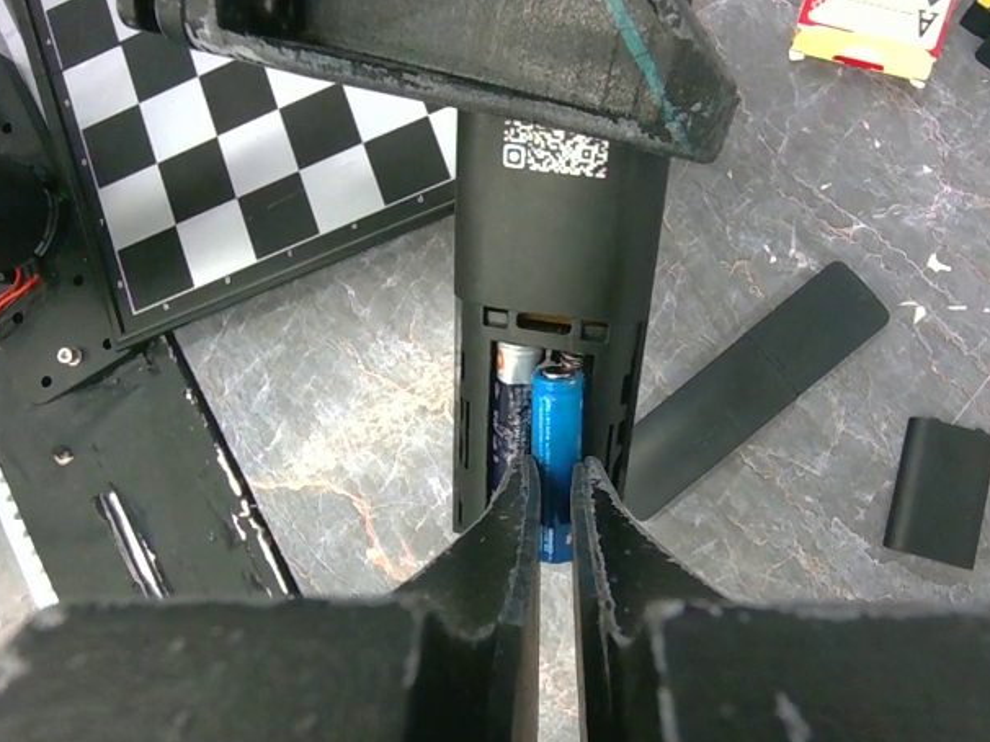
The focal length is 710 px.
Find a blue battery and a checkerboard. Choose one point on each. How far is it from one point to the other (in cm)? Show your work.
Blue battery: at (557, 381), depth ≈ 13.5 cm
Checkerboard: at (260, 169), depth ≈ 35.4 cm
Offset in the image plane ≈ 18.8 cm
Depth offset = 35.4 - 13.5 = 21.9 cm
Straight-line distance = √(offset in the image plane² + depth offset²) = √(18.8² + 21.9²) = 28.9 cm
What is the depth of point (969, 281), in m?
0.328
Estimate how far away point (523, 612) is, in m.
0.078
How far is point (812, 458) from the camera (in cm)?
33.0
